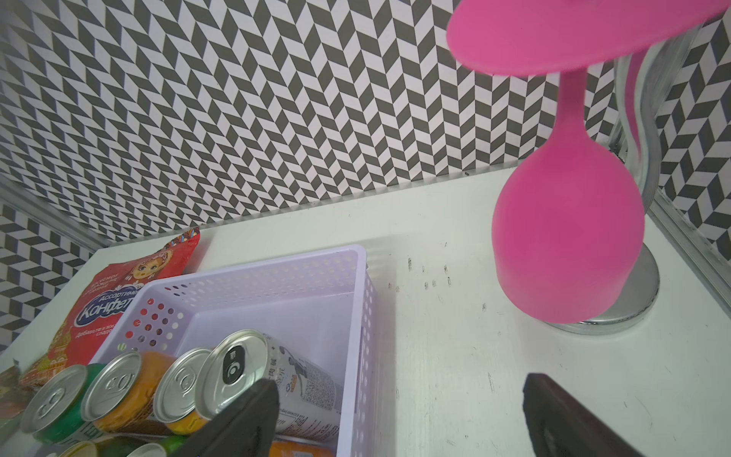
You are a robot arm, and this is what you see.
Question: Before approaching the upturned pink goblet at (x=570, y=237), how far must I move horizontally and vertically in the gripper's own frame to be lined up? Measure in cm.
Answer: 8.9 to the right / 3.3 up

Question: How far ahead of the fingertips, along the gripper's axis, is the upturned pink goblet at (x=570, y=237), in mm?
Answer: 50

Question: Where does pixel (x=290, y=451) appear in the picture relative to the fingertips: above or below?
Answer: below

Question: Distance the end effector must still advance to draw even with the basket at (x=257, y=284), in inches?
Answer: 9.1

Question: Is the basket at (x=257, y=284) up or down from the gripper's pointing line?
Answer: down

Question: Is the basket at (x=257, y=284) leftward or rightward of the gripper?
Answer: left

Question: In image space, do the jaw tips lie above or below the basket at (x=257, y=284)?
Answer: below

